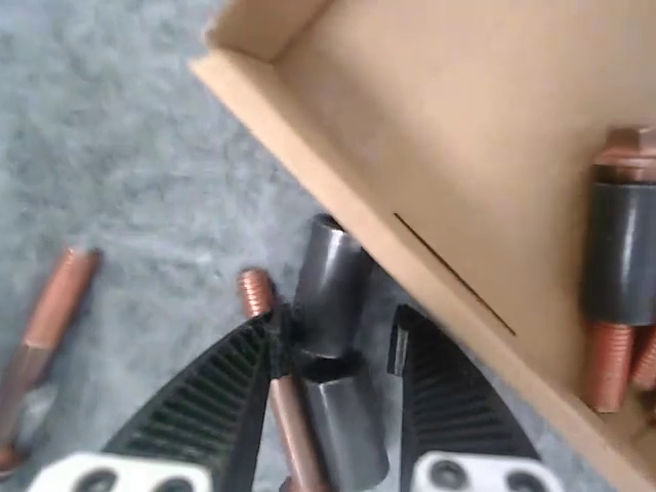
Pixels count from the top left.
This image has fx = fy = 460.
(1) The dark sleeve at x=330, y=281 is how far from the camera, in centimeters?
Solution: 13 cm
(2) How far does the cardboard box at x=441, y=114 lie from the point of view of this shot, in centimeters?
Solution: 14 cm
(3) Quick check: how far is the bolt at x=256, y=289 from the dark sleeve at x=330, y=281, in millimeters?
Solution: 26 mm
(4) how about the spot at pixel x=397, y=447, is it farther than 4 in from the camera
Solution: yes
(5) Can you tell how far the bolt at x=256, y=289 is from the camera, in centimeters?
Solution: 14 cm
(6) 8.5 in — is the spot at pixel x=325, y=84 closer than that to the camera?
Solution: yes
